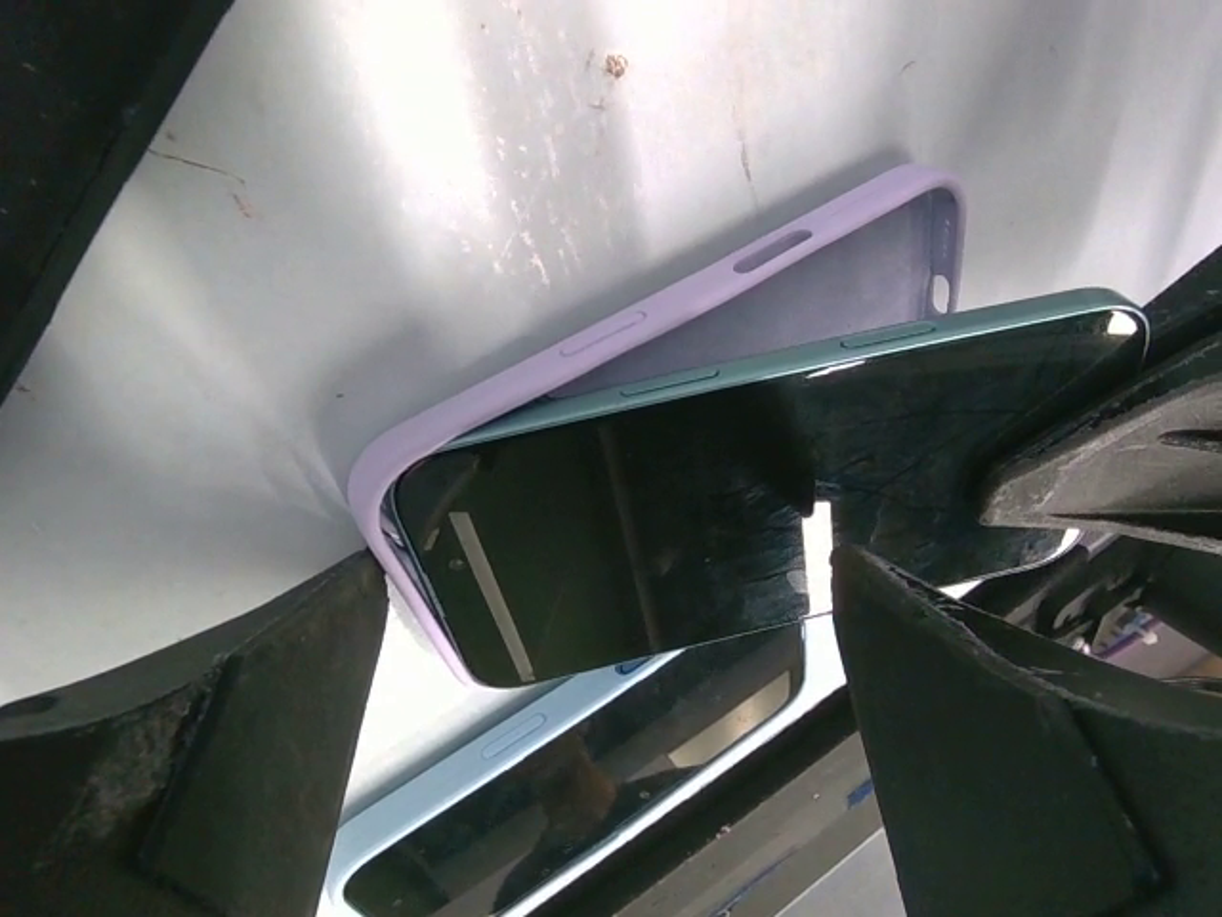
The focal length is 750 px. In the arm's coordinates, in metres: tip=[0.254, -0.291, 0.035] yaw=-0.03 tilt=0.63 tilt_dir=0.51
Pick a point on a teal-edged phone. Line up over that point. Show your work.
Teal-edged phone: pixel (596, 530)
Going straight down, the gripper lands at: (608, 553)
Gap right in the image ≈ -0.002 m
Gap up in the image ≈ 0.007 m
Image right, in the arm's axes = (cos(yaw), sin(yaw)) = (cos(-0.03), sin(-0.03)) = (1.000, -0.030)
Image up, in the arm's axes = (-sin(yaw), cos(yaw)) = (0.030, 1.000)
Move = gap right × image right + gap up × image up = -0.002 × (1.000, -0.030) + 0.007 × (0.030, 1.000) = (-0.002, 0.007) m
Target = tip + move = (0.254, -0.291) + (-0.002, 0.007) = (0.252, -0.284) m
Distance to move = √((-0.002)² + 0.007²) = 0.007 m
Already lined up (within 0.02 m)? 0.007 < 0.02, so yes
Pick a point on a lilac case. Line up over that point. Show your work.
Lilac case: pixel (888, 285)
Going straight down, the gripper lands at: (608, 553)
Gap right in the image ≈ 0.099 m
Gap up in the image ≈ 0.030 m
Image right, in the arm's axes = (cos(yaw), sin(yaw)) = (cos(-0.03), sin(-0.03)) = (1.000, -0.030)
Image up, in the arm's axes = (-sin(yaw), cos(yaw)) = (0.030, 1.000)
Move = gap right × image right + gap up × image up = 0.099 × (1.000, -0.030) + 0.030 × (0.030, 1.000) = (0.100, 0.027) m
Target = tip + move = (0.254, -0.291) + (0.100, 0.027) = (0.354, -0.264) m
Distance to move = √(0.100² + 0.027²) = 0.104 m
Already lined up (within 0.02 m)? 0.104 ≥ 0.02, so no
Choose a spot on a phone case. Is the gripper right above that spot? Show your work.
Phone case: pixel (757, 262)
Going straight down, the gripper lands at: (608, 553)
Gap right in the image ≈ 0.049 m
Gap up in the image ≈ 0.045 m
Image right, in the arm's axes = (cos(yaw), sin(yaw)) = (cos(-0.03), sin(-0.03)) = (1.000, -0.030)
Image up, in the arm's axes = (-sin(yaw), cos(yaw)) = (0.030, 1.000)
Move = gap right × image right + gap up × image up = 0.049 × (1.000, -0.030) + 0.045 × (0.030, 1.000) = (0.050, 0.044) m
Target = tip + move = (0.254, -0.291) + (0.050, 0.044) = (0.304, -0.247) m
Distance to move = √(0.050² + 0.044²) = 0.067 m
Lined up (within 0.02 m)? 0.067 ≥ 0.02, so no
